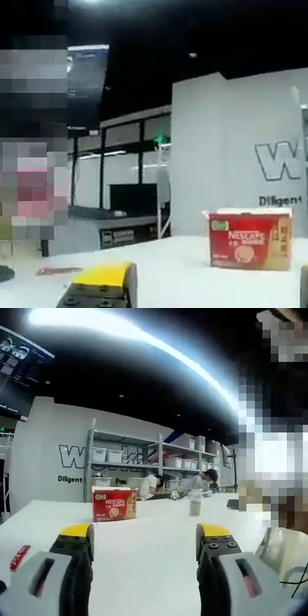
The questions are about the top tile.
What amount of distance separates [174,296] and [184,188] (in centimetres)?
262.0

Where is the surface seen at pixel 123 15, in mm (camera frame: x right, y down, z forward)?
(-383, -1345, 2201)

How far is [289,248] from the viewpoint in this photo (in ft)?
1.852

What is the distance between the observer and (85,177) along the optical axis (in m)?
5.258

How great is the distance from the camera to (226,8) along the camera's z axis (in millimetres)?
1981

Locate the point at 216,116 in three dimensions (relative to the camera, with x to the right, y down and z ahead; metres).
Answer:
(0.769, -0.475, 2.990)

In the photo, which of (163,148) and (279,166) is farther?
(163,148)

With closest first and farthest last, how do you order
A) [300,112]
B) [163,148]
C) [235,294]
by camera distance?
[235,294] → [300,112] → [163,148]

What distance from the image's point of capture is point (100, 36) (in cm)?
252.3

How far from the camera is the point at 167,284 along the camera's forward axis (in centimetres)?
56.4

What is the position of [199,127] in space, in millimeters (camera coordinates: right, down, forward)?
(567, -333, 3100)

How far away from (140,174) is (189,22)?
2794mm

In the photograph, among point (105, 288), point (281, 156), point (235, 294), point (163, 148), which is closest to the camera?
point (105, 288)

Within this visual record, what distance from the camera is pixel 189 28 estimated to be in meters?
2.331

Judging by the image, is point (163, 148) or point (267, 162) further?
point (163, 148)

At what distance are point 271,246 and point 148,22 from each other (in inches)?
92.74

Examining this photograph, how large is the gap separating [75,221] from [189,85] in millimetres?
2251

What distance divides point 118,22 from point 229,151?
2004 mm

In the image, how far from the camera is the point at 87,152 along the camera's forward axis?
5358 millimetres

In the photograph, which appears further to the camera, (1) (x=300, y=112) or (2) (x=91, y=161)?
(2) (x=91, y=161)

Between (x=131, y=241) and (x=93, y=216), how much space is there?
19.75 inches

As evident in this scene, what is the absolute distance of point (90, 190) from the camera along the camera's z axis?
512.1 centimetres

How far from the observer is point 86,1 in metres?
1.960
